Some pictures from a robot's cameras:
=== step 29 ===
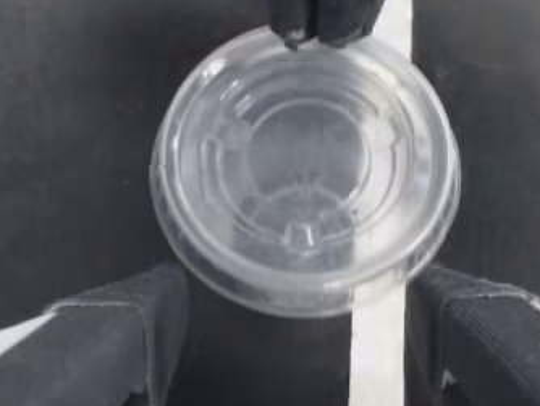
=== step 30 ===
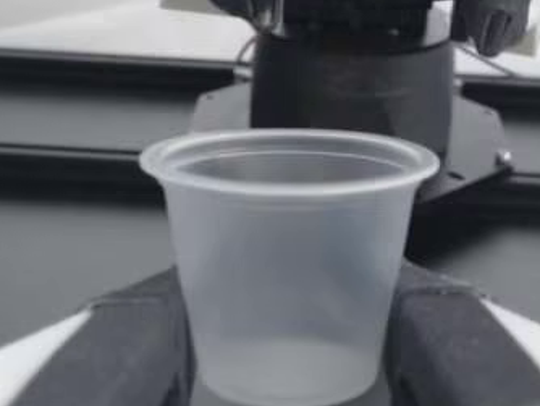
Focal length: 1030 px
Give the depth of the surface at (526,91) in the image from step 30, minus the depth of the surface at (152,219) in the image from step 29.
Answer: 57.8 centimeters
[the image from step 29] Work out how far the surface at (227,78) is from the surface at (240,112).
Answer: Roughly 0.6 centimeters
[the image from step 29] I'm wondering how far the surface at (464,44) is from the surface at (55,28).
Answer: Roughly 7.8 centimeters
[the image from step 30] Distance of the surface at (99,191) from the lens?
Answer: Roughly 63.0 centimeters
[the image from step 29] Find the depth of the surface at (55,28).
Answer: Roughly 20.0 centimeters
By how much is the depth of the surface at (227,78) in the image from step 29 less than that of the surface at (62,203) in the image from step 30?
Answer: 45.0 centimeters
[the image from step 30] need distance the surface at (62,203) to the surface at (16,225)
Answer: Roughly 3.6 centimeters
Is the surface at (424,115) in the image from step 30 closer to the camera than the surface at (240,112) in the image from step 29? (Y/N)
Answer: N
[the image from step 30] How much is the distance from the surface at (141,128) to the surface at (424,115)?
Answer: Roughly 22.1 centimeters
